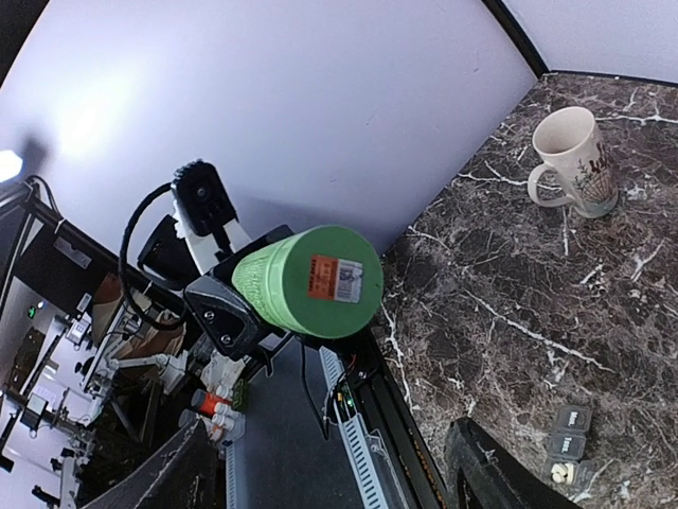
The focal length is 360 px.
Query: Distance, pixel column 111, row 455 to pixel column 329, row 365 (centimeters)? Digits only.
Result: 302.1
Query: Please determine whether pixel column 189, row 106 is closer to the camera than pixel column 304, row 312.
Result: No.
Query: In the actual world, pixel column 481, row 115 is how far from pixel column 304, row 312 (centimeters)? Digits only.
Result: 79.6
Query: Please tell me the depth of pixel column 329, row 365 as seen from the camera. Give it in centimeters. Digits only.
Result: 70.5
